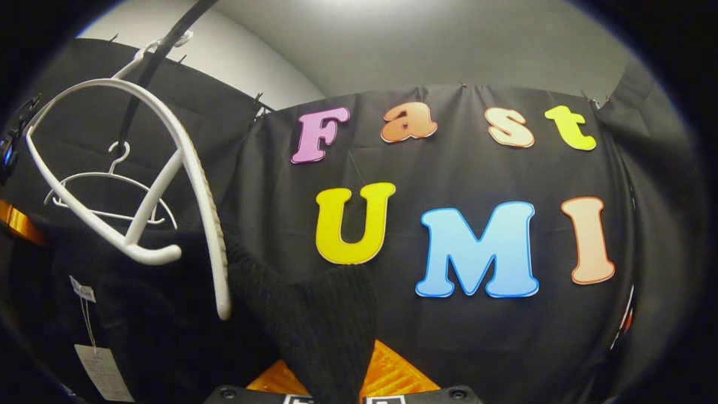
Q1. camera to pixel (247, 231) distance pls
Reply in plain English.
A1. 113.5 cm.

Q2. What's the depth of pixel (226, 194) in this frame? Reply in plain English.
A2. It's about 126.0 cm away.

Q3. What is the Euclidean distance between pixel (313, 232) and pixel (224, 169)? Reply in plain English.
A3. I get 73.6 cm.

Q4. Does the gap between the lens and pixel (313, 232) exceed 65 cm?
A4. Yes.

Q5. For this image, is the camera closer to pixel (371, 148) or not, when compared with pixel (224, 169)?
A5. Yes.

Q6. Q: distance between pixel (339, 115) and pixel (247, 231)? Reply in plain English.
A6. I get 82.7 cm.

